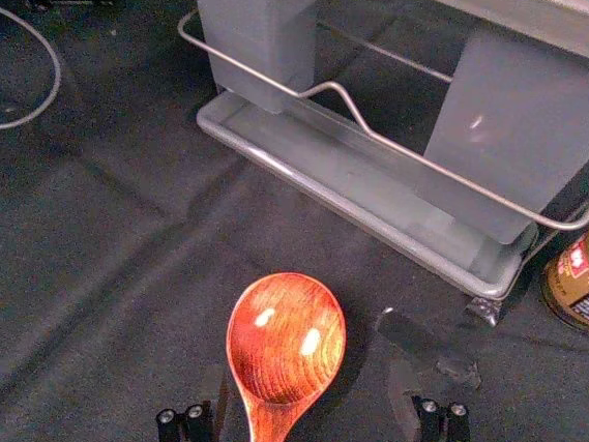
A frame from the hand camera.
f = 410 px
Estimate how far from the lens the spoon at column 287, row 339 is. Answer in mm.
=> Depth: 205 mm.
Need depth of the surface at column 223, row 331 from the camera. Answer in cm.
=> About 22.8 cm from the camera.
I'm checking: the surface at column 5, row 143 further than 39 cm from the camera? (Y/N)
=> N
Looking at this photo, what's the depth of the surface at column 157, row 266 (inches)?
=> Depth: 9.8 in.
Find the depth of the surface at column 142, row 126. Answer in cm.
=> Approximately 30.7 cm.
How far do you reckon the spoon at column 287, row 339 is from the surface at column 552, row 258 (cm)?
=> ~17.3 cm
